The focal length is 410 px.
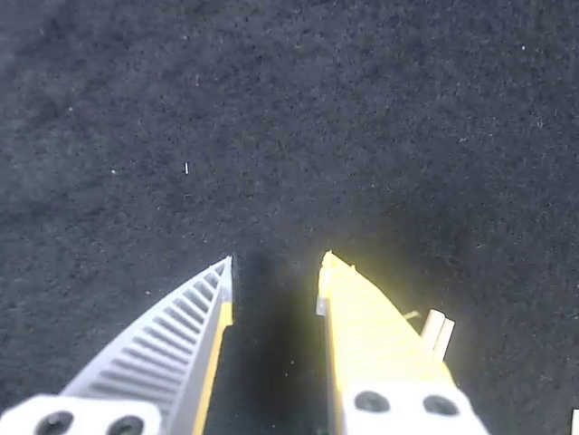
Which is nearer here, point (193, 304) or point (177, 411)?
point (177, 411)

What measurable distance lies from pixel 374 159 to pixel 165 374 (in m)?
0.097

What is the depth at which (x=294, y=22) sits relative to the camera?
0.133m

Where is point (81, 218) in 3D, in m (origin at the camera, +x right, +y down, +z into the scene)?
(-0.061, 0.002, 0.127)

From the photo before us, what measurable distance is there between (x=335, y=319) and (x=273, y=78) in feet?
0.259

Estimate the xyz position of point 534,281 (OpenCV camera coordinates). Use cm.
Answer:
(9.9, 2.7, 16.1)

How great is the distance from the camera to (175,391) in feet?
0.255

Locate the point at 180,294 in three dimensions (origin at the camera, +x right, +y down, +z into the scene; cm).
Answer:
(-2.5, 2.1, 10.6)

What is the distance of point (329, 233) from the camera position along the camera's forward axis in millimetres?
142

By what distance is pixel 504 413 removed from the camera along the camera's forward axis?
0.536 feet

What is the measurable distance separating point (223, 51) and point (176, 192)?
0.047 m

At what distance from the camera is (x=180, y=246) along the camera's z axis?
13.3cm

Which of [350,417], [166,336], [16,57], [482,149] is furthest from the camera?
[482,149]

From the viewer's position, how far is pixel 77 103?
0.123 metres

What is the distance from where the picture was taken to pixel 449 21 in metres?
0.144

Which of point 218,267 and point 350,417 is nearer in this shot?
point 350,417

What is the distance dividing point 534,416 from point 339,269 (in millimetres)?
118

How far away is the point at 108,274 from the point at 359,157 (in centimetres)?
9.1

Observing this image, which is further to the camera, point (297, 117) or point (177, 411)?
point (297, 117)

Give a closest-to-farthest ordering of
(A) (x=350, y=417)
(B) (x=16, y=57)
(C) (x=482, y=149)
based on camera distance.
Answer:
(A) (x=350, y=417), (B) (x=16, y=57), (C) (x=482, y=149)

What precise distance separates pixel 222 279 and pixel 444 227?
8.6 centimetres

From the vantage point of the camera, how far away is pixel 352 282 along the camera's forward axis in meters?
0.113

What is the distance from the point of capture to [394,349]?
88mm
